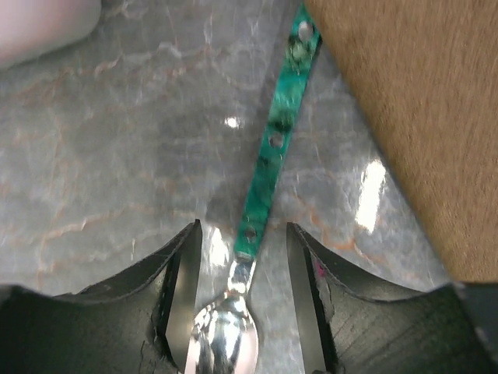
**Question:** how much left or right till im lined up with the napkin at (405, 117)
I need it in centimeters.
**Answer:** 7 to the right

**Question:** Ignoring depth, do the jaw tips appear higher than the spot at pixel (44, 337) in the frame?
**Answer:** yes

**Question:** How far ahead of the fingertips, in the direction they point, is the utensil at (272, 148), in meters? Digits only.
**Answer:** 0.02

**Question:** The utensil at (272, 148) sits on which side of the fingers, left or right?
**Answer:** right

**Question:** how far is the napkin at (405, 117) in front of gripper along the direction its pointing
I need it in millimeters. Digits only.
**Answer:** 25

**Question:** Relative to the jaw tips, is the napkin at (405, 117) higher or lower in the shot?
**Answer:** higher

